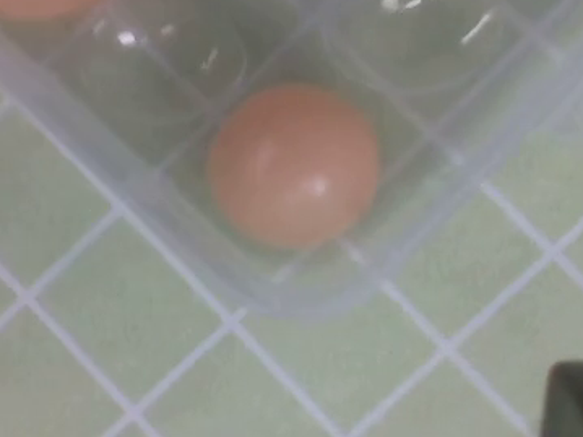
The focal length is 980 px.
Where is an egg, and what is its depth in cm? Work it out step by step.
Position in the image: (296, 158)
Edge pixels: (236, 227), (354, 108)
Size in the image = sqrt((354 - 236)**2 + (227 - 108)**2) = 168 px
Actual size ~ 4.4 cm
Depth = focal length * actual size / size in the image = 980 * 4.4 / 168 = 25.7 cm
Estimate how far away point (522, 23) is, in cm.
28.3
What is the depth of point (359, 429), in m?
0.284
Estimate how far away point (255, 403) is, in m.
0.287
